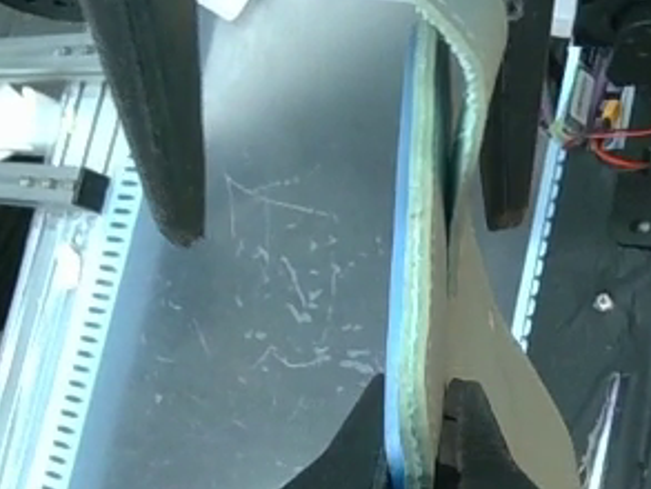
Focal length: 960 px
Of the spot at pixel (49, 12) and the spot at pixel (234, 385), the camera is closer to the spot at pixel (49, 12).
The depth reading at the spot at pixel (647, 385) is 45.2 cm.
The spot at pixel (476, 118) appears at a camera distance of 11.7 cm.
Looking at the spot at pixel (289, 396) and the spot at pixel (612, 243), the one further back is the spot at pixel (289, 396).
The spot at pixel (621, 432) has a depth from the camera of 45.5 cm.
